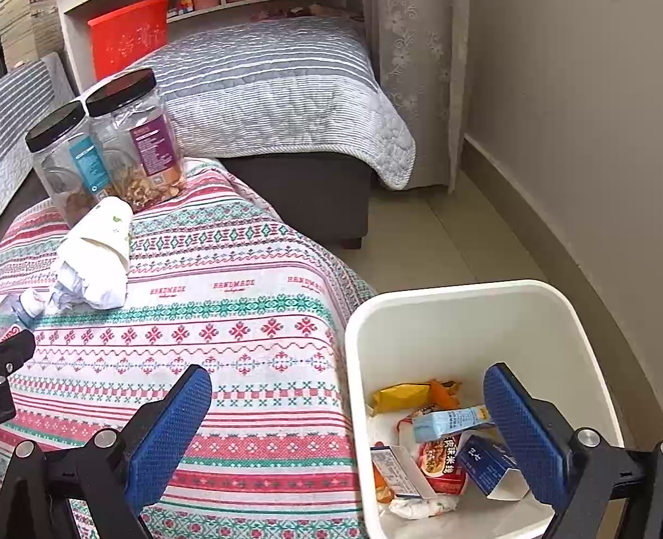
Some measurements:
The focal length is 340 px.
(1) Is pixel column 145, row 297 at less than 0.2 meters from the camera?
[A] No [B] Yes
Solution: A
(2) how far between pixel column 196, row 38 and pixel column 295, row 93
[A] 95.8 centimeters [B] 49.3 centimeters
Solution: B
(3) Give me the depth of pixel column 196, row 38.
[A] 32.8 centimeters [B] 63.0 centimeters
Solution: B
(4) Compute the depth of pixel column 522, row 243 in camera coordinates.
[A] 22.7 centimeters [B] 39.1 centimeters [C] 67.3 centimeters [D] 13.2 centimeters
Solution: C
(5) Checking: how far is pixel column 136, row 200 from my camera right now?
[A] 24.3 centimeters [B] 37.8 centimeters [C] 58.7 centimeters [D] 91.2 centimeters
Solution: B
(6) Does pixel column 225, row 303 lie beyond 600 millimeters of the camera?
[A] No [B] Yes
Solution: A
